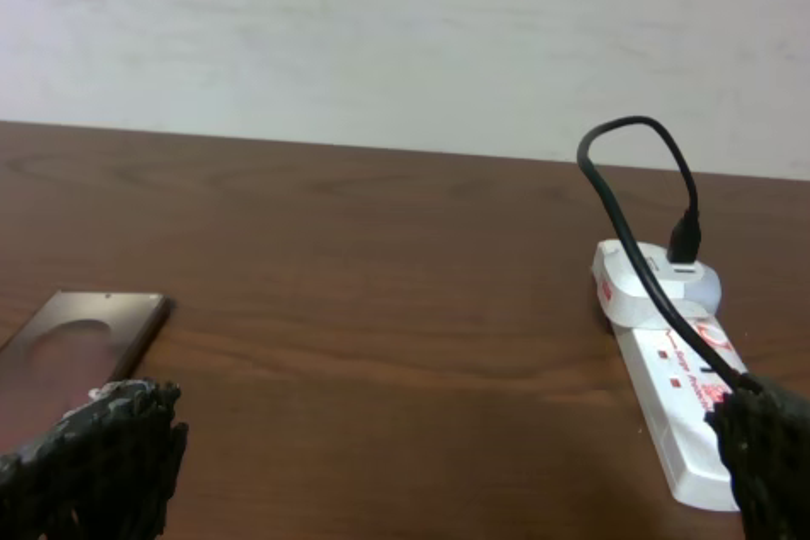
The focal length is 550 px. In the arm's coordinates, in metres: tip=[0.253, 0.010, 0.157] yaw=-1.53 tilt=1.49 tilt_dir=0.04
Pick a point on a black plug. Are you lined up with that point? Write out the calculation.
Black plug: pixel (684, 242)
Where the gripper would land, going straight down: below the picture
Offset right in the picture ≈ 0.151 m
Offset up in the picture ≈ 0.225 m
Picture right, in the arm's axes = (cos(yaw), sin(yaw)) = (cos(-1.53), sin(-1.53)) = (0.041, -0.999)
Picture up, in the arm's axes = (-sin(yaw), cos(yaw)) = (0.999, 0.041)
Move = offset right · picture right + offset up · picture up = 0.151 · (0.041, -0.999) + 0.225 · (0.999, 0.041) = (0.231, -0.142) m
New position = tip + move = (0.253, 0.010) + (0.231, -0.142) = (0.484, -0.132) m
Distance to move = √(0.231² + (-0.142)²) = 0.271 m
Lined up (within 0.02 m)? 0.271 ≥ 0.02, so no
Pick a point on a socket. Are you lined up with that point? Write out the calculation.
Socket: pixel (673, 387)
Where the gripper would land, going straight down: below the picture
Offset right in the picture ≈ 0.133 m
Offset up in the picture ≈ 0.159 m
Picture right, in the arm's axes = (cos(yaw), sin(yaw)) = (cos(-1.53), sin(-1.53)) = (0.041, -0.999)
Picture up, in the arm's axes = (-sin(yaw), cos(yaw)) = (0.999, 0.041)
Move = offset right · picture right + offset up · picture up = 0.133 · (0.041, -0.999) + 0.159 · (0.999, 0.041) = (0.164, -0.126) m
New position = tip + move = (0.253, 0.010) + (0.164, -0.126) = (0.417, -0.116) m
Distance to move = √(0.164² + (-0.126)²) = 0.207 m
Lined up (within 0.02 m)? 0.207 ≥ 0.02, so no
